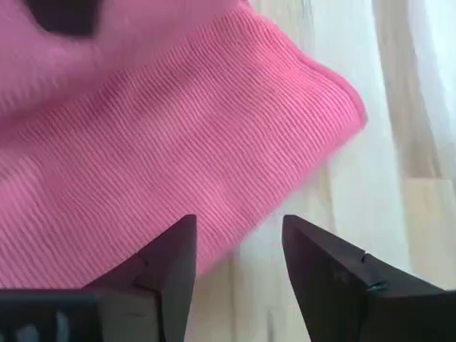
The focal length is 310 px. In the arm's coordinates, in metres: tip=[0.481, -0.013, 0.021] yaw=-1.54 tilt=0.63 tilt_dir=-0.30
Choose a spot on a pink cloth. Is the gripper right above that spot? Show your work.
Pink cloth: at (82, 139)
Where the gripper would land: (225, 228)
Gap right in the image ≈ -0.060 m
Gap up in the image ≈ 0.035 m
Image right, in the arm's axes = (cos(yaw), sin(yaw)) = (cos(-1.54), sin(-1.54)) = (0.031, -1.000)
Image up, in the arm's axes = (-sin(yaw), cos(yaw)) = (1.000, 0.031)
Move = gap right × image right + gap up × image up = -0.060 × (0.031, -1.000) + 0.035 × (1.000, 0.031) = (0.033, 0.061) m
New position = tip + move = (0.481, -0.013) + (0.033, 0.061) = (0.514, 0.048) m
Length of the move = √(0.033² + 0.061²) = 0.069 m
Lined up (within 0.02 m)? 0.069 ≥ 0.02, so no
